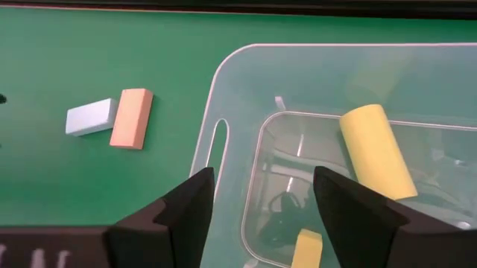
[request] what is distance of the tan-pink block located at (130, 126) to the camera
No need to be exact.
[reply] 23 cm
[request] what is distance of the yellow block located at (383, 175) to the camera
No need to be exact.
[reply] 14 cm
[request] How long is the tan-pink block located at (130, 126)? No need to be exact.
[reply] 6 cm
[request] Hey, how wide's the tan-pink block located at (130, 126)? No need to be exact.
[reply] 3 cm
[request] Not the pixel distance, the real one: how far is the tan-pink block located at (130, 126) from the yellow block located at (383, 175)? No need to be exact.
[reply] 21 cm
